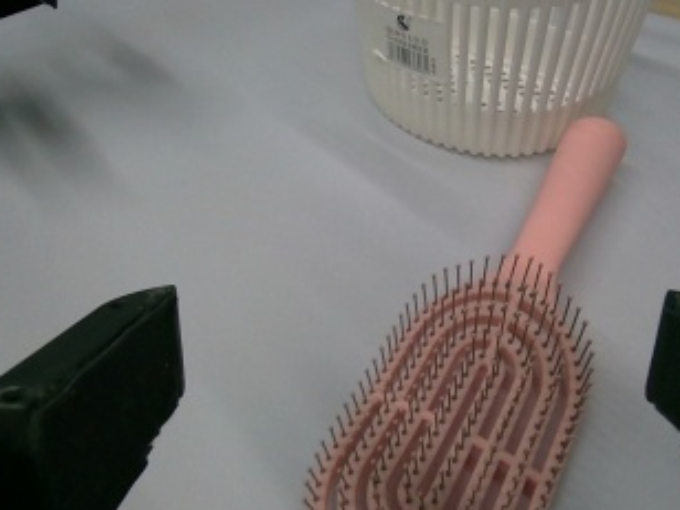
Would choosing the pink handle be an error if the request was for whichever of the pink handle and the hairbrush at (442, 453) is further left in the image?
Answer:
yes
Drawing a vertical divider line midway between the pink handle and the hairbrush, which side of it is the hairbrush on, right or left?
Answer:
left
